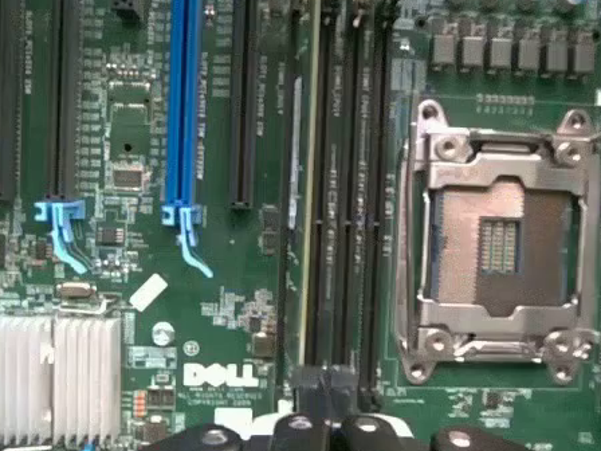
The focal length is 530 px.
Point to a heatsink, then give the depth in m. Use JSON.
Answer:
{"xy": [48, 379], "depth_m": 0.177}

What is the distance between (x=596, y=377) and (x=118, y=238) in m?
0.183

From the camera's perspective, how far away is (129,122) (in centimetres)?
18.0

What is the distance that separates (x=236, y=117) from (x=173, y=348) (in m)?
0.084

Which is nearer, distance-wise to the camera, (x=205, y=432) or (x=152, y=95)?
(x=205, y=432)

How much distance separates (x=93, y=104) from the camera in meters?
0.179

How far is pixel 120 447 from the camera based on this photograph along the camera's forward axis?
187 millimetres

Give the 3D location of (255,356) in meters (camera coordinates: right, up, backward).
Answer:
(-0.016, -0.046, -0.189)

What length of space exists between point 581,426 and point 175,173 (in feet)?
0.580

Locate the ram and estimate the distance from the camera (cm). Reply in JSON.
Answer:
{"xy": [309, 177], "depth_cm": 18.4}

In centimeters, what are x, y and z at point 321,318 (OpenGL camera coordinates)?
(0.7, -3.2, -18.6)

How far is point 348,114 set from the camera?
18.4 cm

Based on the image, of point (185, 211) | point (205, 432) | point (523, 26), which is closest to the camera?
point (205, 432)

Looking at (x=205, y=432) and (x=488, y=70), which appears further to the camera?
(x=488, y=70)

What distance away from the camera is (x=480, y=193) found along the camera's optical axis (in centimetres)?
19.0

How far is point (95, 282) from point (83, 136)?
0.051 meters

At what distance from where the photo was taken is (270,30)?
18.2cm

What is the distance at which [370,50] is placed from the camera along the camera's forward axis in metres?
0.184

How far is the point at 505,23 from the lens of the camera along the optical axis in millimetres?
190
